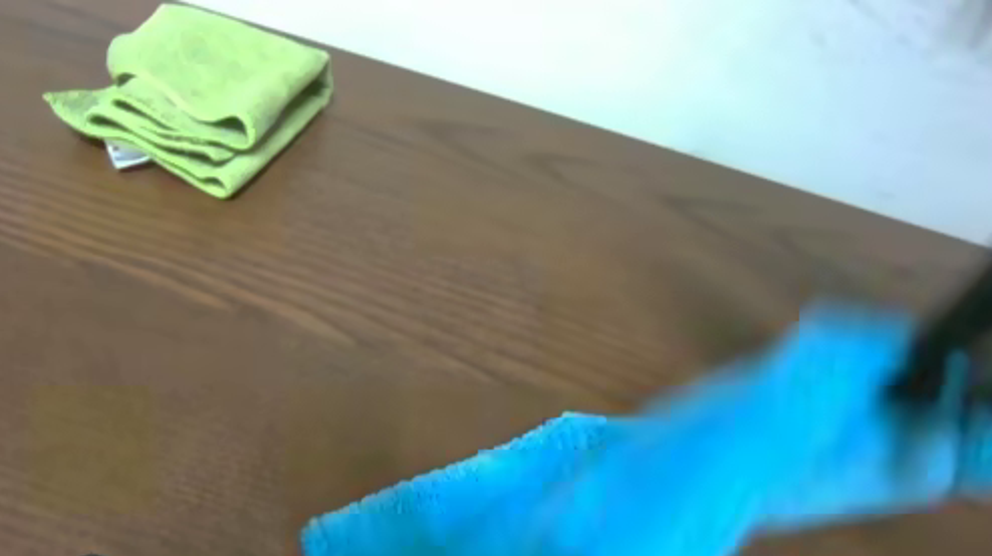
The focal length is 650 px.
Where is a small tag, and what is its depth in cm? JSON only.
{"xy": [125, 157], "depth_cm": 36.6}
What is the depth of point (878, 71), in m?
0.531
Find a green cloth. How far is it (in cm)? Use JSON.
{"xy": [219, 91], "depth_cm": 38.9}
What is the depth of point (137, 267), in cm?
31.9
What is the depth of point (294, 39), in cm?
56.7
